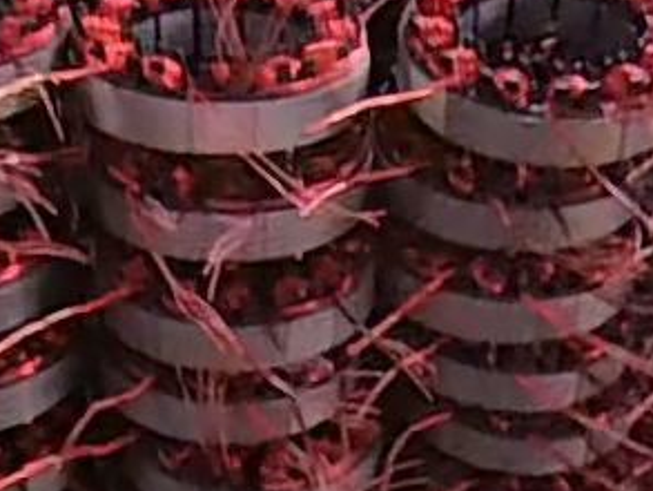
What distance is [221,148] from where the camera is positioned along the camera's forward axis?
1.165ft

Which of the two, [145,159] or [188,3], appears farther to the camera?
[188,3]

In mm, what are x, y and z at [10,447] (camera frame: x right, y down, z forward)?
(-101, 64, 412)

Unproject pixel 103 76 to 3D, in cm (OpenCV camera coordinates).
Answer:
(-6.1, -4.6, 35.6)

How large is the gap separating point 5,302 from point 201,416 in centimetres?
6.9

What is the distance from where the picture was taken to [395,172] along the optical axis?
39.0cm

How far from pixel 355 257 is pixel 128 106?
8.5 centimetres

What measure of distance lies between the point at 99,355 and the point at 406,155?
117mm

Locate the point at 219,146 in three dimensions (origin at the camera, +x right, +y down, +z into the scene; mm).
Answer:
(-29, -27, 355)

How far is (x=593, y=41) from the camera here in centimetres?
41.6

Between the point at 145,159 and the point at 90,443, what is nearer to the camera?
the point at 145,159

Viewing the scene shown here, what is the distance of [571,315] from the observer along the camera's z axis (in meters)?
0.400

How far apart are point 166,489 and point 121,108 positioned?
0.418ft

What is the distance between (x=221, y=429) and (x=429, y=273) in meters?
0.080

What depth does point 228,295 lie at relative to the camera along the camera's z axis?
1.221ft

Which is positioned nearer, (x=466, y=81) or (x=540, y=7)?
(x=466, y=81)

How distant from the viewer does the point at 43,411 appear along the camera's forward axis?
0.413 metres

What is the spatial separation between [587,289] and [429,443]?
0.314 ft

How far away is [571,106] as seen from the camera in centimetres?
35.9

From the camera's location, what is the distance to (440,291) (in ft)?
1.318

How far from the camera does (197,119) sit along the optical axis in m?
0.354
